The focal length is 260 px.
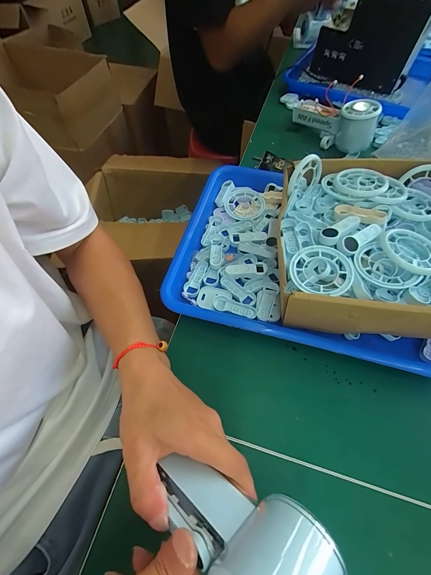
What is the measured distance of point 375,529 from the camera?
0.213m

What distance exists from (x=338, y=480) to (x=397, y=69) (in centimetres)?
70.4

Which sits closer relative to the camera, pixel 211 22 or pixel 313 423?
pixel 313 423

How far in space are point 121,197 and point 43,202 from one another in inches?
25.12

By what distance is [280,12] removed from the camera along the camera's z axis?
723 millimetres

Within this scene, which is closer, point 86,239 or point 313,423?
point 313,423

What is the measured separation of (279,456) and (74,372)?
0.227 meters

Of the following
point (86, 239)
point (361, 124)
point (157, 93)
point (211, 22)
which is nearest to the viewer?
point (86, 239)

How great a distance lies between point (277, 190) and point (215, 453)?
339mm

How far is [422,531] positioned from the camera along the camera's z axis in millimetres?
211

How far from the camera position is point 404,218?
0.919 feet

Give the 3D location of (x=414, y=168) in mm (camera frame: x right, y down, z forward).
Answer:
(222, -133, 294)

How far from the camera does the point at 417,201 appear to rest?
295 mm

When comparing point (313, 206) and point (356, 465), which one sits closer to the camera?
point (356, 465)

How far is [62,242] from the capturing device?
262 millimetres

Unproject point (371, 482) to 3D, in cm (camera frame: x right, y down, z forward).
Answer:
(13.6, 16.9, 22.9)

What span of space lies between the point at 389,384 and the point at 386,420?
3.4 cm

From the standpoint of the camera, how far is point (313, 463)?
237mm

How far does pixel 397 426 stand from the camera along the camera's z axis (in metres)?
0.250

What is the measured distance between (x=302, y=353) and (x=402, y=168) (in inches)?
9.40

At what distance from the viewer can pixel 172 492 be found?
0.182 meters

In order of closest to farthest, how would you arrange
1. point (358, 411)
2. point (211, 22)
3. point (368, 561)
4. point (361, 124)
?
point (368, 561), point (358, 411), point (361, 124), point (211, 22)

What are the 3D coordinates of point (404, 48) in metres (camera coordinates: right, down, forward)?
(0.348, -0.441, 0.486)
